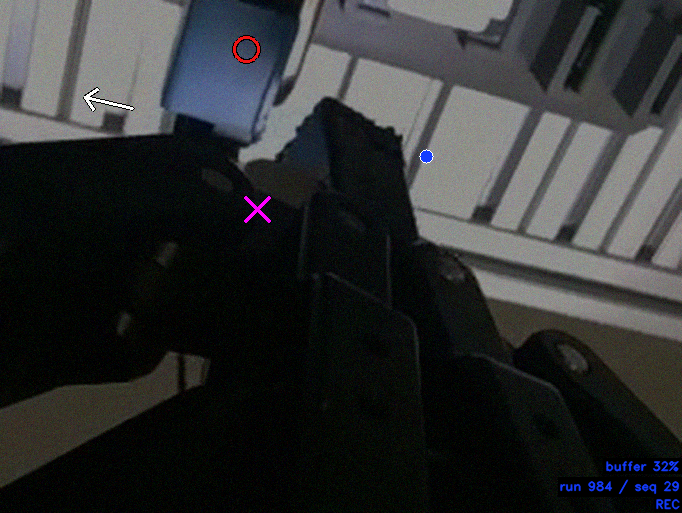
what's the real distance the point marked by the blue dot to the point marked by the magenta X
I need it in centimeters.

The distance separating the point marked by the blue dot and the point marked by the magenta X is roughly 25.4 cm.

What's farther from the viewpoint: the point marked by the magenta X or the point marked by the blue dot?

Of the point marked by the magenta X and the point marked by the blue dot, the one with the larger depth is the point marked by the blue dot.

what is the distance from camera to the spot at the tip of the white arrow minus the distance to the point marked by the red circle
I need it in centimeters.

In this image, the spot at the tip of the white arrow is behind the point marked by the red circle by roughly 17.2 cm.

